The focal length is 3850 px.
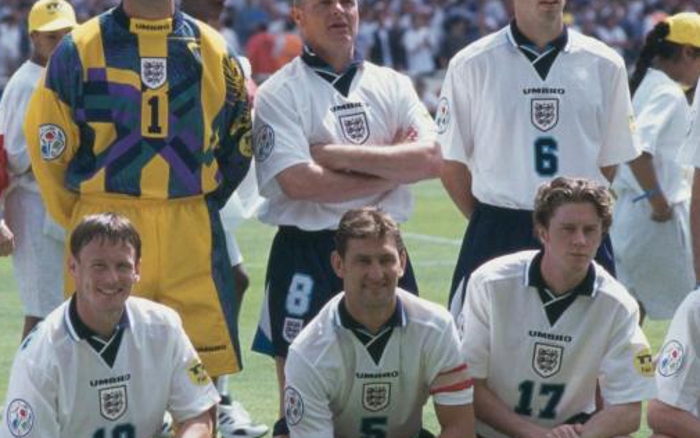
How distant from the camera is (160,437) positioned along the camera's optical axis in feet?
44.8

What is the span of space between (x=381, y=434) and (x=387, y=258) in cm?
83

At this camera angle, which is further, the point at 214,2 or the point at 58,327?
the point at 214,2

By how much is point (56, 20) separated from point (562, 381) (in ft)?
20.3

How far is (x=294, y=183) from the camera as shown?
13.4 metres

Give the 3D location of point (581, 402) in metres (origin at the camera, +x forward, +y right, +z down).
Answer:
(12.54, 0.75, 0.60)

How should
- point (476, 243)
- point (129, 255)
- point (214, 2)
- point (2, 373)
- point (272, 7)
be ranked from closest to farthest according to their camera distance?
point (129, 255) < point (476, 243) < point (214, 2) < point (2, 373) < point (272, 7)

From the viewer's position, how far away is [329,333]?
12.0 m

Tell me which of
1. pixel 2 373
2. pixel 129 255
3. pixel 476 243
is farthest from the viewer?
pixel 2 373

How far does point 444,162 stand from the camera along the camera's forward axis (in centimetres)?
1374

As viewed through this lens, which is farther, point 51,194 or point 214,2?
point 214,2

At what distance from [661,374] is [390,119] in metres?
1.94

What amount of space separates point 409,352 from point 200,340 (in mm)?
1123

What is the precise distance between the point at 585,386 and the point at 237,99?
1.61 metres

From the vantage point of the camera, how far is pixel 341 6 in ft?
45.1

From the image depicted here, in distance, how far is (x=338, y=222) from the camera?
13.4 m

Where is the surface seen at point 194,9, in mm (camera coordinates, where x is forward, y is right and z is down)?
(17481, -704, -952)

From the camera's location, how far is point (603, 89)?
13524 mm

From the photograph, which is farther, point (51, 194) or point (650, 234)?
point (650, 234)

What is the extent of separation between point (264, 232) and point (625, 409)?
24.7 metres

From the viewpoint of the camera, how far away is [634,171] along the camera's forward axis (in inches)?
642

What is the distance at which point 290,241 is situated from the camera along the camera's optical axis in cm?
1399

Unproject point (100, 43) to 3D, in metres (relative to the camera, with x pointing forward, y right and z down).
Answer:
(12.77, -0.83, -0.58)
